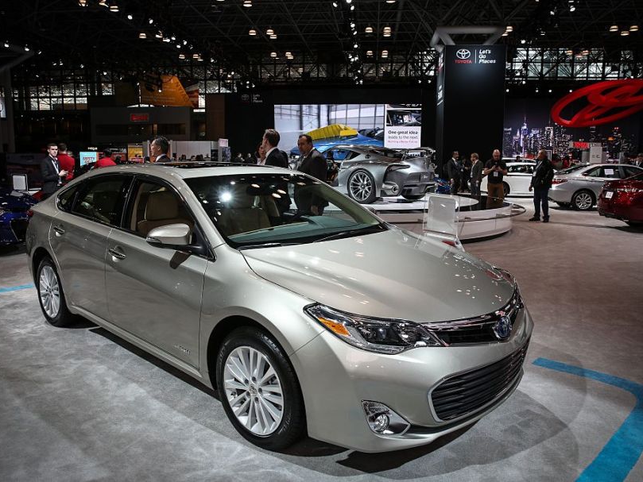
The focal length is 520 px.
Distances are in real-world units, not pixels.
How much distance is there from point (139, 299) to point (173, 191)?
690mm

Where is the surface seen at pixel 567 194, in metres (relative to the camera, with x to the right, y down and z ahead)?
(6.78, -1.27, 14.32)

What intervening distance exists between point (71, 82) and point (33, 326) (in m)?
41.1

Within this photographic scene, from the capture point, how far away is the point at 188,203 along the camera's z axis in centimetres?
306

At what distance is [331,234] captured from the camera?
3.21 m

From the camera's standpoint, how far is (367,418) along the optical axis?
2.19m

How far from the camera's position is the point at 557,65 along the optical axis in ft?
104

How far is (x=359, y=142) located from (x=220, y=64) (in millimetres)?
11219

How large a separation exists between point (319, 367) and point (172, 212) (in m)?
1.66

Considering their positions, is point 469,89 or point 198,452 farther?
point 469,89

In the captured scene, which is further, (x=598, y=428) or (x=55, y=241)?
(x=55, y=241)

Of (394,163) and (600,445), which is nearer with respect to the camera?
(600,445)

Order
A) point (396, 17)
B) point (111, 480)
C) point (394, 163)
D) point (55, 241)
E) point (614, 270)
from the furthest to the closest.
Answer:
point (396, 17) → point (394, 163) → point (614, 270) → point (55, 241) → point (111, 480)

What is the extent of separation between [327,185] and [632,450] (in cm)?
253

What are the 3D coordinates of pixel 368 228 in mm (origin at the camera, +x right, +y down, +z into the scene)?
(312, -84, 3471)

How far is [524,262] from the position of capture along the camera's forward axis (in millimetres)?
7413

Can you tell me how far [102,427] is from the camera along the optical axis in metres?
2.84

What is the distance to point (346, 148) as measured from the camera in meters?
10.5

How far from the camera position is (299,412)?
7.79 feet

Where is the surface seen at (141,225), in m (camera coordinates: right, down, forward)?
(-1.16, -0.10, 3.39)

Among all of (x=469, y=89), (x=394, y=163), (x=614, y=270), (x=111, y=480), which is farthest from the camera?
(x=469, y=89)

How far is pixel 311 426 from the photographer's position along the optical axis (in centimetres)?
233

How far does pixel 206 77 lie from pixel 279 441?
126ft
